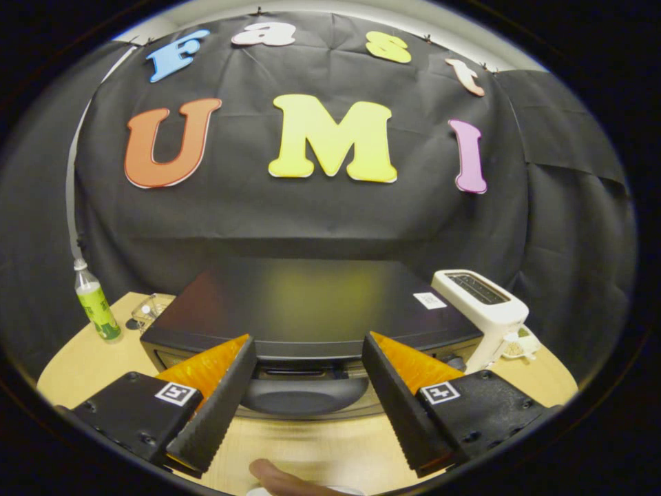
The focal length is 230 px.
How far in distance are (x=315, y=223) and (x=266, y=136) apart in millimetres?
294

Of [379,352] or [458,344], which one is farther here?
[458,344]

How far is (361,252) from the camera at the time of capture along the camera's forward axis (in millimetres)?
571

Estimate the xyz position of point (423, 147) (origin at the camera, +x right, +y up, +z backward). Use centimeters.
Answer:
(28.5, 34.7, -57.8)

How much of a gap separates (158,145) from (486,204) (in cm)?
104.2

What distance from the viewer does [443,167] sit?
58.4 cm

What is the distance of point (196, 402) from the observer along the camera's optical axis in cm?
5.4

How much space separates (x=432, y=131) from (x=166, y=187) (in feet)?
2.629

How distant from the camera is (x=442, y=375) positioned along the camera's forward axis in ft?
0.269

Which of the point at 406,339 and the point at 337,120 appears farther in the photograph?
the point at 337,120

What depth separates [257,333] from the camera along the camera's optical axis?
16.0 cm

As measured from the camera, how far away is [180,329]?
145 millimetres

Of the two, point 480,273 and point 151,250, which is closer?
point 151,250

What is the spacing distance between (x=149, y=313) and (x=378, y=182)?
0.607 metres

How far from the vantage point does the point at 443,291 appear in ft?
1.179

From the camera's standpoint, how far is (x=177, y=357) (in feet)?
0.414

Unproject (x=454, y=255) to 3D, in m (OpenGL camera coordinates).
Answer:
(0.403, -0.025, -0.651)
